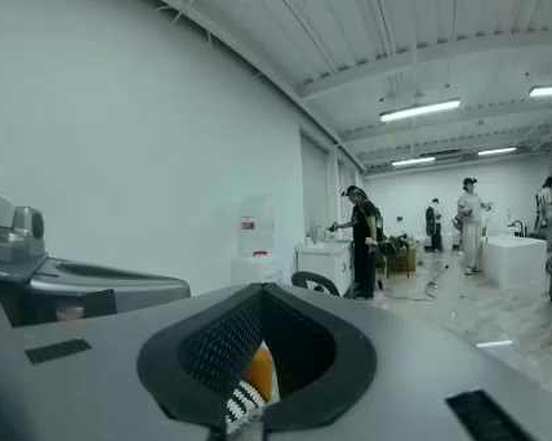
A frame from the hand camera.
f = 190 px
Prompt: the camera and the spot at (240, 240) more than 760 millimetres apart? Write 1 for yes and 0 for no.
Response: 1

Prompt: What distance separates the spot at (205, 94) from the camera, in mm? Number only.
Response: 1287

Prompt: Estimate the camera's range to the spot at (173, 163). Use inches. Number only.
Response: 44.2

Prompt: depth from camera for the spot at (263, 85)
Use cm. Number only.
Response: 192.5

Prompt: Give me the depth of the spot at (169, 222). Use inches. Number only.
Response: 43.9

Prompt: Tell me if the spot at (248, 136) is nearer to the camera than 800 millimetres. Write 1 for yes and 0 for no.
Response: 0

